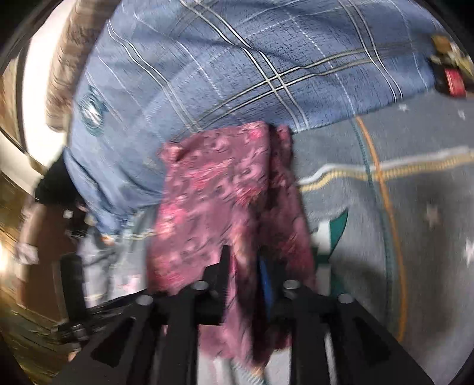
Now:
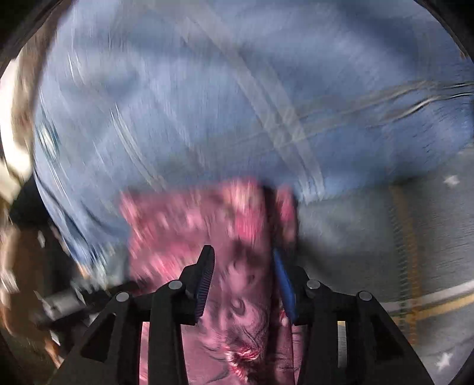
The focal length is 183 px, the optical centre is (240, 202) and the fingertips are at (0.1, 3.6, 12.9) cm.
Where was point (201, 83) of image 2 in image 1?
[229, 58]
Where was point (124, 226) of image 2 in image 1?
[160, 178]
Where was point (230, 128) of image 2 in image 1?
[247, 86]
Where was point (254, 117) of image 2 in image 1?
[262, 78]
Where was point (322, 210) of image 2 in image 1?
[308, 133]
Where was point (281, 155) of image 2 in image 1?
[280, 100]
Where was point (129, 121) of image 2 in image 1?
[176, 86]
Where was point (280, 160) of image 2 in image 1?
[280, 104]
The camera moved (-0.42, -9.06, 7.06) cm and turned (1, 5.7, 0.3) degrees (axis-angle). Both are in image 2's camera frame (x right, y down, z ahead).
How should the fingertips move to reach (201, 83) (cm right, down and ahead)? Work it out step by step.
In image 1: (229, 58)
Lens distortion: too large to triangulate
Depth by eye ~ 11.1 cm
Right of the camera ~ -2.9 cm
Down from the camera ~ -8.8 cm
Offset = (right, down, depth) - fingertips = (-2.9, -8.8, 11.1) - (0.1, 3.6, 12.9) = (-3.0, -12.4, -1.8) cm
Between the fingers? no
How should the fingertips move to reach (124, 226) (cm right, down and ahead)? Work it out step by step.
In image 1: (160, 178)
Lens distortion: too large to triangulate
Depth by eye ~ 28.5 cm
Right of the camera ~ -21.2 cm
Down from the camera ~ 4.4 cm
Offset = (right, down, depth) - fingertips = (-21.2, 4.4, 28.5) - (0.1, 3.6, 12.9) = (-21.3, 0.8, 15.6) cm
Between the fingers? no
